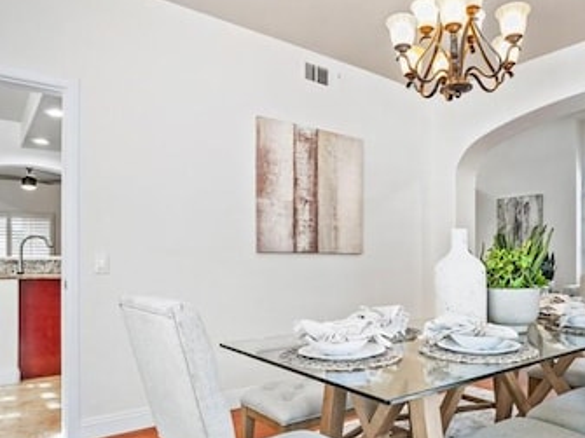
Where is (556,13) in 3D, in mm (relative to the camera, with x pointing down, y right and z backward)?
(-1305, 1683, -3063)

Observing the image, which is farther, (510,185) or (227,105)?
(510,185)

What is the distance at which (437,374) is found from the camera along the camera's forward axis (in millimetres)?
1271

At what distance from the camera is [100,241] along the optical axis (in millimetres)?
3036

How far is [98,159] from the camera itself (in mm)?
3067

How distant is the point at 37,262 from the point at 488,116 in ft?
15.5

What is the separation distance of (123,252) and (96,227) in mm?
193

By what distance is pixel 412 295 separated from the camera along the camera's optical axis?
4.33 meters

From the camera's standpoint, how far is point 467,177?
14.7ft

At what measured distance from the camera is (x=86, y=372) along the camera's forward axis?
9.62ft

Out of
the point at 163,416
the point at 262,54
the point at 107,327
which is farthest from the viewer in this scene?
the point at 262,54

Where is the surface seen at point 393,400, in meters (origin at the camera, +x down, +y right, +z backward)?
(0.41, 0.23, -1.07)

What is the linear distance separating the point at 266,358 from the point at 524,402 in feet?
4.85

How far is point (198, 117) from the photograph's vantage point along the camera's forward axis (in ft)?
11.2

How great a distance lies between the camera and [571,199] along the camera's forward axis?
7380mm

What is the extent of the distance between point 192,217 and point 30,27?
1270 millimetres

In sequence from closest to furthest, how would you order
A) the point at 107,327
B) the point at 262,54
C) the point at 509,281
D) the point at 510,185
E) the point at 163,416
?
the point at 163,416
the point at 509,281
the point at 107,327
the point at 262,54
the point at 510,185

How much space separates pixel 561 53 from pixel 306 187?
2155 millimetres

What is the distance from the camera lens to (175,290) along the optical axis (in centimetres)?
324

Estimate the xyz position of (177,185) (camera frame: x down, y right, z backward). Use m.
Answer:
(-0.19, -0.69, -3.29)

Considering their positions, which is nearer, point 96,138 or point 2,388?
point 96,138

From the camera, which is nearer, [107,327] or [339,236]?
[107,327]

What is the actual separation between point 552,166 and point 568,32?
16.5 ft
